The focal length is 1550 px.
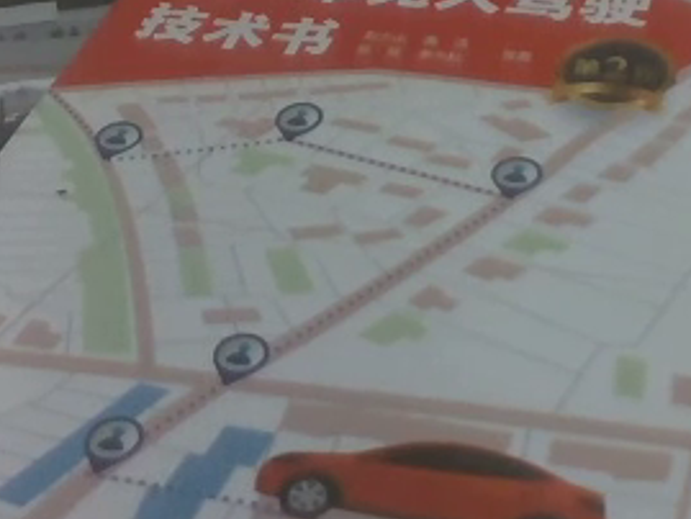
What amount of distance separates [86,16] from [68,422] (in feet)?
0.541

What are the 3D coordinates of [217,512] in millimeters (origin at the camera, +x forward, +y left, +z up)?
(271, 22, -44)

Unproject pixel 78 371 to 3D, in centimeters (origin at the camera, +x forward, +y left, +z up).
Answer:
(30.0, 5.1, -2.1)

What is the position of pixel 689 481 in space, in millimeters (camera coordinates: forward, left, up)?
(269, -59, -38)

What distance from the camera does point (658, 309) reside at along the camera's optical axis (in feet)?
0.981

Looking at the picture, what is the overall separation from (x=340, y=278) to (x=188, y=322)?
0.032 m

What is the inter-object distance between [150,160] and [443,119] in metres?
0.067

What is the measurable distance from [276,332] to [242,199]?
4.3 centimetres

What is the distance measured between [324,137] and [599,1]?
8.1cm

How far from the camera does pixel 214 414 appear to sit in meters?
0.288

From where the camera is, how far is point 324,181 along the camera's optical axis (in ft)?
1.100

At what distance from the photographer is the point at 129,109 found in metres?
0.364

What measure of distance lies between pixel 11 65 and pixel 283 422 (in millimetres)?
167

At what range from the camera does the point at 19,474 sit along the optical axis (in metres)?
0.283

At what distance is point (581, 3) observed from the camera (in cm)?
37.6

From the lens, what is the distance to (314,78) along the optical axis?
1.195ft

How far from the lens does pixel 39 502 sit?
277mm

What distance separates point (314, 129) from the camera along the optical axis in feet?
1.148
